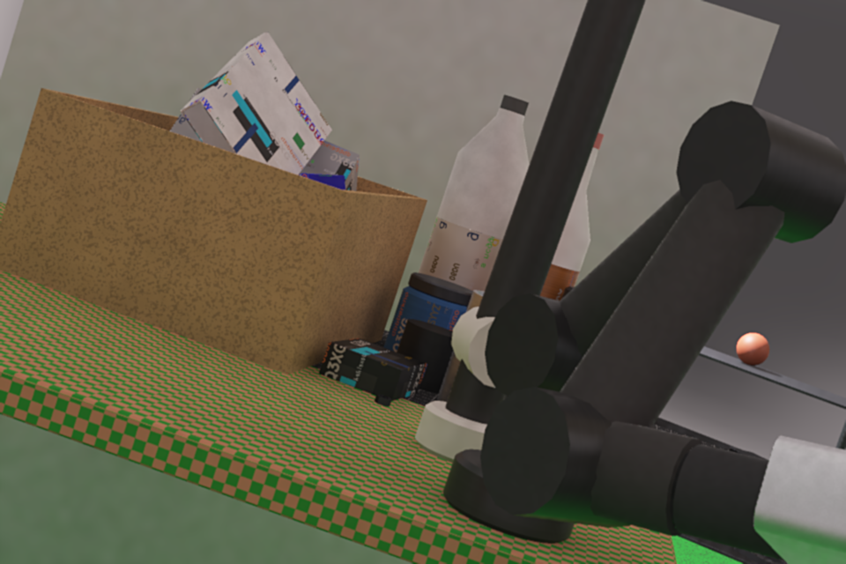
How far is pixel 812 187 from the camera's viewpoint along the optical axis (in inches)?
35.17

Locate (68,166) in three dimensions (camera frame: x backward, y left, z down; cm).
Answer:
(-132.8, 32.1, -10.4)

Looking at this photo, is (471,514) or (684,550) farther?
(684,550)

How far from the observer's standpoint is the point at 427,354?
1.445 metres

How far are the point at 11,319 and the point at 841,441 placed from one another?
6.344 ft

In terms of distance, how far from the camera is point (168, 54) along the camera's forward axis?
206.5 cm

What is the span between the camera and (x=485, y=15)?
6.586 feet

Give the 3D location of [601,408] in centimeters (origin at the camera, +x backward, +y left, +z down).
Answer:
(-83.0, -10.1, 7.2)

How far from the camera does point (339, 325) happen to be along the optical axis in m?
1.441

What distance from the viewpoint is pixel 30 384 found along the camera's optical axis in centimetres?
98.5

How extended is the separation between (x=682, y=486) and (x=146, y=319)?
0.664 m

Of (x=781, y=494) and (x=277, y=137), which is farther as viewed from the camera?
(x=277, y=137)

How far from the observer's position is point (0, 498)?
2133mm

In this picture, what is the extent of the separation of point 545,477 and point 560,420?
0.105 ft

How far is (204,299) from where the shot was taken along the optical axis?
1309 millimetres

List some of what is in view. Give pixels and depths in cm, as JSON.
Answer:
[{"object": "cylinder", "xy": [427, 351], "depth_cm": 144.4}, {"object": "book", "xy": [259, 109], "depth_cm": 147.0}]

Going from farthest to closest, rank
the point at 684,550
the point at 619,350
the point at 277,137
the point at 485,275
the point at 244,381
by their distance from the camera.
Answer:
the point at 684,550 → the point at 485,275 → the point at 277,137 → the point at 244,381 → the point at 619,350

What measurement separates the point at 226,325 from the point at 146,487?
86.7 centimetres
